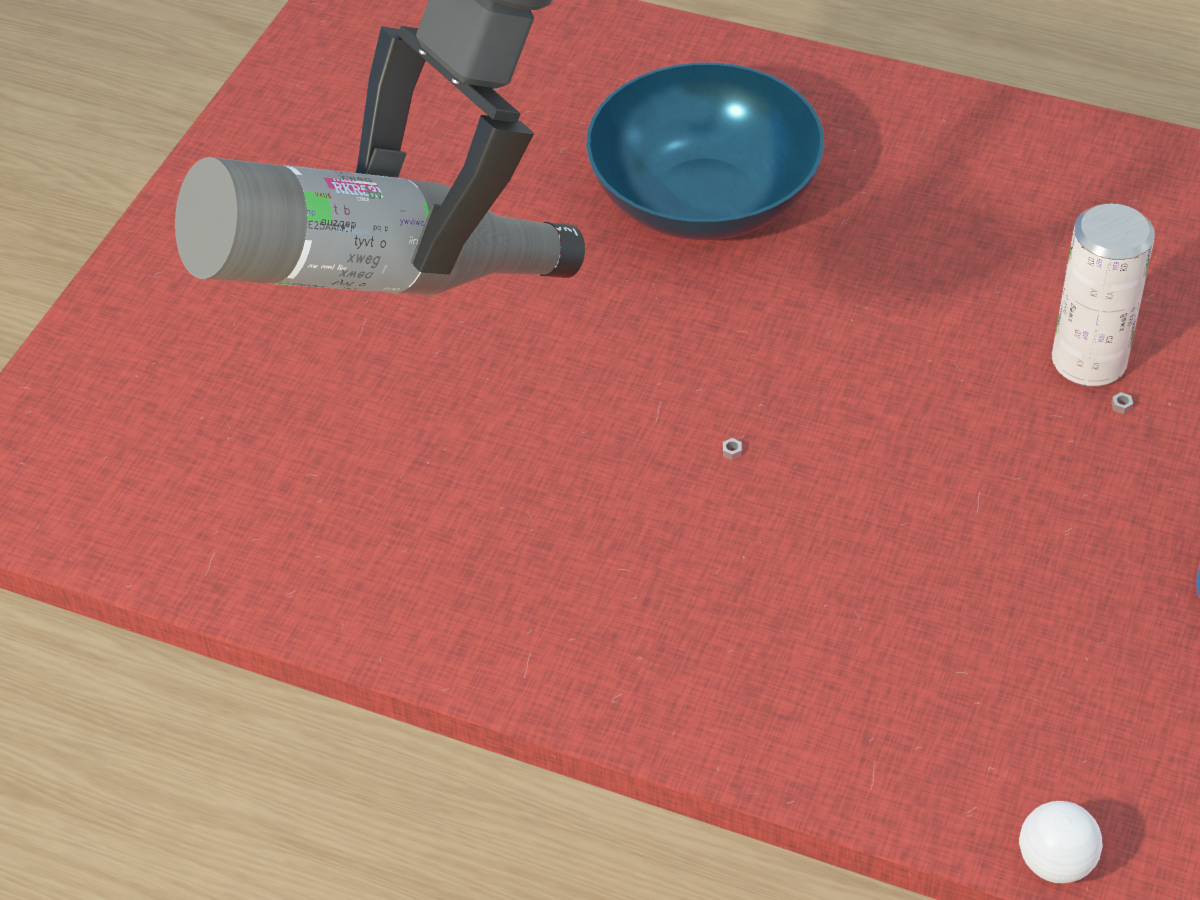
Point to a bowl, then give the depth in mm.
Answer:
(705, 149), 1759 mm

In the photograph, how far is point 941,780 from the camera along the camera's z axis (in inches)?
54.58

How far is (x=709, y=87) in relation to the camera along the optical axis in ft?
5.77

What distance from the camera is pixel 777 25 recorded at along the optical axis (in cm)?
331.8

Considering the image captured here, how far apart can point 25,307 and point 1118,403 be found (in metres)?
1.82

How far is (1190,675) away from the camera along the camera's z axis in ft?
4.69

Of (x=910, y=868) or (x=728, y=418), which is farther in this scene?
(x=728, y=418)

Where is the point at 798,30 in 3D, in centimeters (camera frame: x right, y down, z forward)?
(29.2, -61.7, 330.9)

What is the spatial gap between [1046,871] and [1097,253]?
16.68 inches

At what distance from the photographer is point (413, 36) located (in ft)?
3.82

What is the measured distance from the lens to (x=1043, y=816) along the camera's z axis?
131.7cm

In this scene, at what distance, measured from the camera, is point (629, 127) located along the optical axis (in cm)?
174.6

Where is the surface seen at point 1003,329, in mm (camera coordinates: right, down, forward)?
(292, -87, 1631)

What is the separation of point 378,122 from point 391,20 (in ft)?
2.38

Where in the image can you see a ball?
(1061, 842)

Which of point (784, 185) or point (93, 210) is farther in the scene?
point (93, 210)

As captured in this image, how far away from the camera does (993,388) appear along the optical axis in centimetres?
159.4

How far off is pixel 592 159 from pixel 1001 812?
0.59 metres

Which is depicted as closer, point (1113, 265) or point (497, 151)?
point (497, 151)
